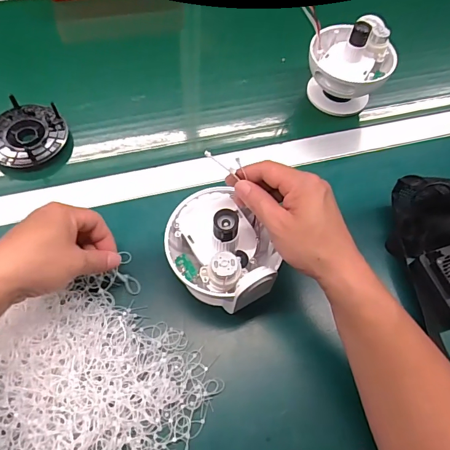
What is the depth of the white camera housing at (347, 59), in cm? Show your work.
Endpoints: (358, 18), (358, 113)
Real span ≈ 13.5 cm
Apparent span = 113 - 18 = 95 px
Focal length ≈ 390 px
Depth = focal length * real span / apparent span = 390 * 13.5 / 95 = 55.4 cm
